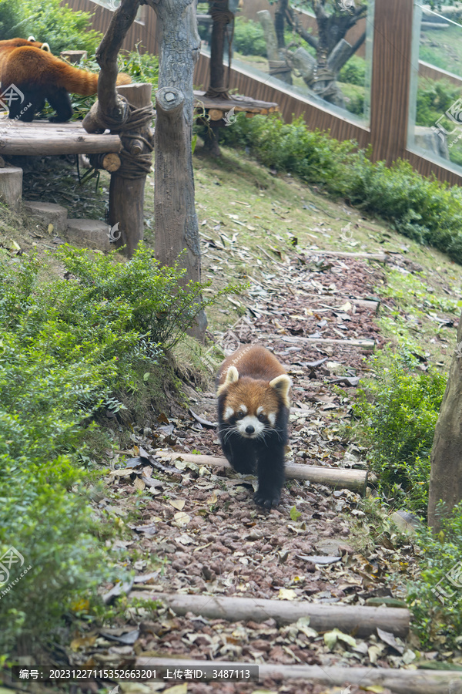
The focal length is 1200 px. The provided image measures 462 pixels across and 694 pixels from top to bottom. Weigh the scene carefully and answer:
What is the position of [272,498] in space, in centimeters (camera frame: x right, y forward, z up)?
(30, 848, -107)

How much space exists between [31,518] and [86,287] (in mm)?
5361

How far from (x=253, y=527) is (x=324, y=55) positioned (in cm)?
2328

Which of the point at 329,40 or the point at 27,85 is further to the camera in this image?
the point at 329,40

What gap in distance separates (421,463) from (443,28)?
70.7 ft

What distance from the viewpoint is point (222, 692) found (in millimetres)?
4762

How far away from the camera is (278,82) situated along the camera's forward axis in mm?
29922

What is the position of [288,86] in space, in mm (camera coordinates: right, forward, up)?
(1430, 29937, 6478)

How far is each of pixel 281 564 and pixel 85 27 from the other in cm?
2038

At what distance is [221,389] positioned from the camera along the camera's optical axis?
9297mm

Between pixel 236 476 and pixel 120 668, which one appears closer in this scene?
pixel 120 668

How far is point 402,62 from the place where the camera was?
29.0 metres

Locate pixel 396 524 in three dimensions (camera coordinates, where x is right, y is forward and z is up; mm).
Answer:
(1154, 8352, -1234)

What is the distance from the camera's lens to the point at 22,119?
51.3 ft

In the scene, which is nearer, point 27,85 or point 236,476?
point 236,476

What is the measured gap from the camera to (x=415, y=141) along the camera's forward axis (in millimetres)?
29859

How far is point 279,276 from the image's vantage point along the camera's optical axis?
18281 mm

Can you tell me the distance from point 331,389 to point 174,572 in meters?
6.10

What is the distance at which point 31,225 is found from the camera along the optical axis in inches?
538

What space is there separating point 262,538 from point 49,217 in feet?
23.7

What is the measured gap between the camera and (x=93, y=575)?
15.5 ft

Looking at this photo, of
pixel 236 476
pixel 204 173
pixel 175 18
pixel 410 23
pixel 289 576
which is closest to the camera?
pixel 289 576

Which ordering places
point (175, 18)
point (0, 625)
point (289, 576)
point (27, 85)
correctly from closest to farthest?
point (0, 625) → point (289, 576) → point (175, 18) → point (27, 85)
